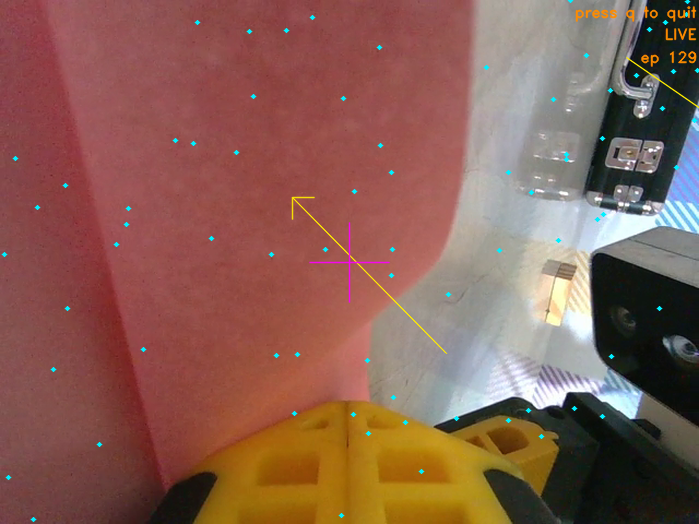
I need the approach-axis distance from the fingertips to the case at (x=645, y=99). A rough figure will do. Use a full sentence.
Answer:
The case at (x=645, y=99) lies ahead of the gripper tips, along the gripper axis, by 33 cm.
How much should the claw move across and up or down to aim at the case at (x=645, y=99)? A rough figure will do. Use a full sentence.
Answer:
The alignment correction needed for the case at (x=645, y=99) in the gripper's frame is 26 cm right and 4 cm up.
